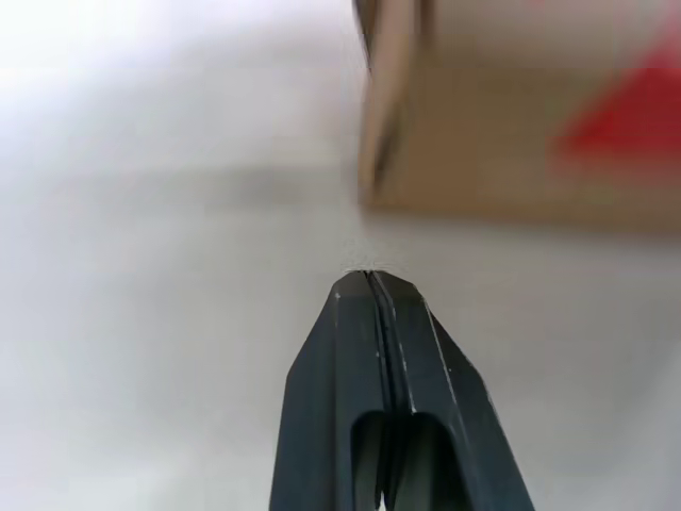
[request] How far is pixel (439, 359) located from pixel (345, 374), in cm?
[reply] Approximately 1.5cm.
[request] 5.1cm: is pixel (439, 359) farther than that from the camera? True or false?
[reply] true
[request] How far into the scene is pixel (480, 423), counting from the camera, in cm?
[reply] Estimated at 5.8cm.
[request] Distance, pixel (516, 471) to pixel (522, 488), in cm?
[reply] About 0.2cm apart.
[request] Please estimate how far pixel (310, 351) lies from pixel (388, 278). Give it in cm.
[reply] I'd say 2.4cm.
